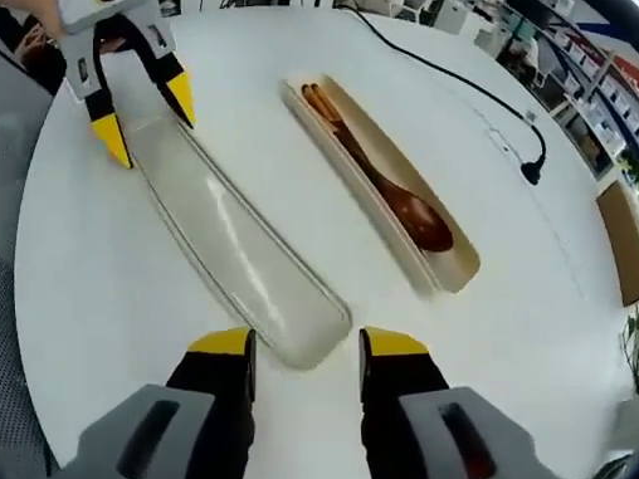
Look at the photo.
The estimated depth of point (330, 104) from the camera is 23.4 cm.
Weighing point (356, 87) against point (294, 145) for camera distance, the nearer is point (294, 145).
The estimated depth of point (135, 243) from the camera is 14.9 cm.
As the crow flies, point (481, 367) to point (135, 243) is 27.2 cm.
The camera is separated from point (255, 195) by 18.6 cm.
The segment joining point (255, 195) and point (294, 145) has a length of 6.2 cm.
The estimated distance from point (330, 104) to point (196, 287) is 20.1 cm.
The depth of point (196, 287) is 14.9 cm.
